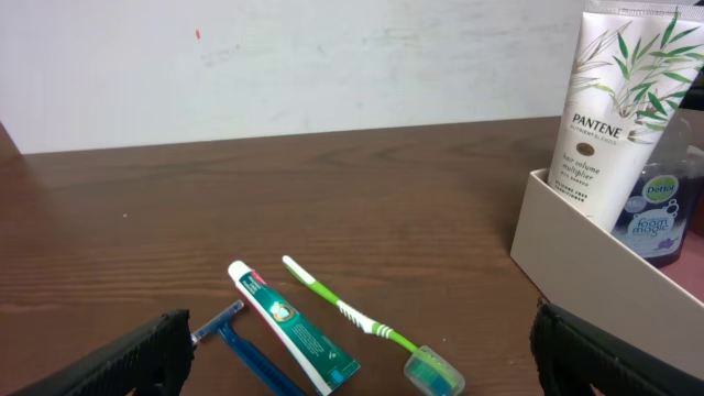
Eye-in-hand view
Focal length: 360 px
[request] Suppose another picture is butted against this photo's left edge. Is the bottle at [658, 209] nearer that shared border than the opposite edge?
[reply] No
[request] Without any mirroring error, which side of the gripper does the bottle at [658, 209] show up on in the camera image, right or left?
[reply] Right
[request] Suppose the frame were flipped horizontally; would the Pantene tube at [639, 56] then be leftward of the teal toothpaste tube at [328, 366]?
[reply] Yes
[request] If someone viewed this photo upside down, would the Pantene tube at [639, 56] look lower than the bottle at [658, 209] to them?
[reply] Yes
